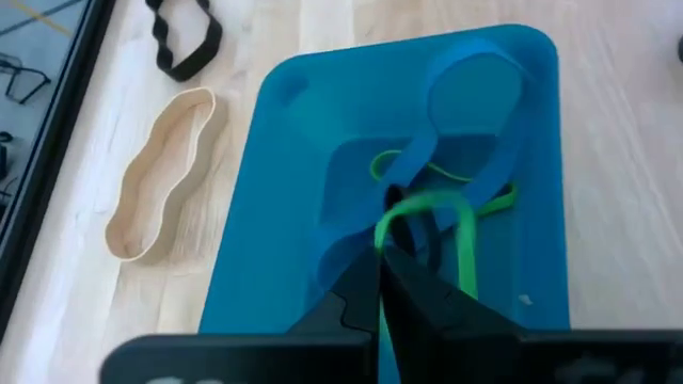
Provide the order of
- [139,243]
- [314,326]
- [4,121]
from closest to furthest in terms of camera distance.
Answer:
[314,326] < [139,243] < [4,121]

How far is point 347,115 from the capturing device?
0.19 meters

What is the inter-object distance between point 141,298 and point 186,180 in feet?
0.28

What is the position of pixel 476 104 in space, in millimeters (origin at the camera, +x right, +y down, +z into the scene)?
(64, -44, 167)

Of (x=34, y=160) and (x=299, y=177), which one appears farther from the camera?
(x=34, y=160)

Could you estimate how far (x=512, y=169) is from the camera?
16.1cm

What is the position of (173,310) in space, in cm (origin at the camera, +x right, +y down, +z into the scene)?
(-10.8, 7.3, 21.7)

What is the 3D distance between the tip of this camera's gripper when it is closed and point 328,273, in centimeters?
8.3

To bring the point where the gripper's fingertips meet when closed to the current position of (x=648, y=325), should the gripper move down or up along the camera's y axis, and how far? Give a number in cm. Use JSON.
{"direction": "down", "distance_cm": 3.2}

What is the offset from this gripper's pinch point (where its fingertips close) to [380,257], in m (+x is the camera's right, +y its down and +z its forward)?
(0.000, -0.002, -0.015)

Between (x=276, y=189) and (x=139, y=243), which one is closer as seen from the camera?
(x=276, y=189)

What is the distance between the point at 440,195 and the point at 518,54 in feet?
0.23

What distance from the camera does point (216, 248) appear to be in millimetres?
222

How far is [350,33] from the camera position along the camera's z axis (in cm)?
24.5

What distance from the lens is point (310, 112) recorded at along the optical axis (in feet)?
0.62

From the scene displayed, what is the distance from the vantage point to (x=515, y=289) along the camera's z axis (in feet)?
0.50

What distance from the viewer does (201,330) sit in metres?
0.14

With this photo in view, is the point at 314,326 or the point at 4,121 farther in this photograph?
the point at 4,121

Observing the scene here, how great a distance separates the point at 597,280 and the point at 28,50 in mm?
3469

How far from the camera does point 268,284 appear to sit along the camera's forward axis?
174mm

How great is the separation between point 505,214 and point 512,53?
2.85 inches

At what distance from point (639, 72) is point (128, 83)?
0.39m

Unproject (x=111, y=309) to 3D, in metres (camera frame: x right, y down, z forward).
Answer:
(-0.160, 0.079, 0.235)

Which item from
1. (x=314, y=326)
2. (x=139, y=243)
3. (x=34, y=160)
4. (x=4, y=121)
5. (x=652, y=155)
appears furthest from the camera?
(x=4, y=121)

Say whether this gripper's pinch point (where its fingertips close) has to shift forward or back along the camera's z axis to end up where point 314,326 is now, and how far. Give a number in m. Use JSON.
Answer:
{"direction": "back", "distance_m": 0.051}

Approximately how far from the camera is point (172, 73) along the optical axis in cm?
28.9
